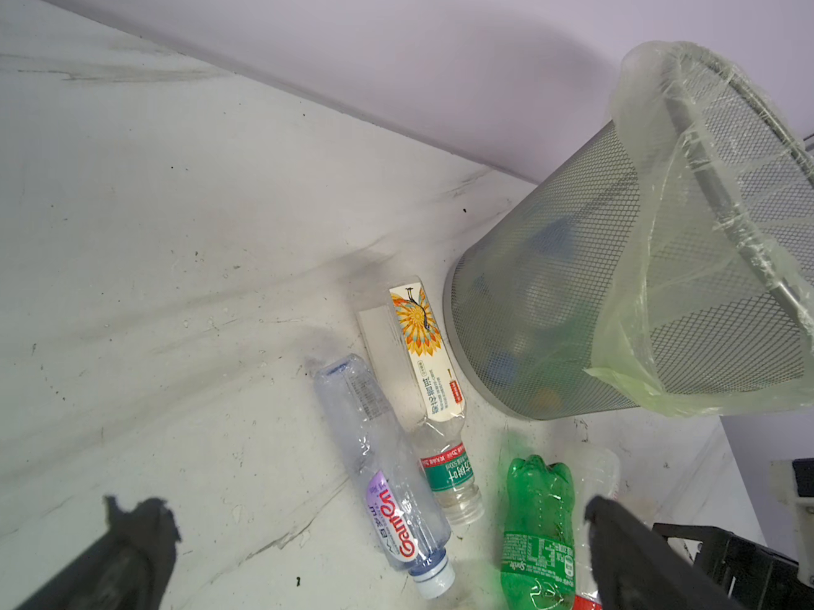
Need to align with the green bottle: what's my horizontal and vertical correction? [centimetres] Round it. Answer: Move 13 cm to the right and 26 cm down.
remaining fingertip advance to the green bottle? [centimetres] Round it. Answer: 17 cm from the fingertips.
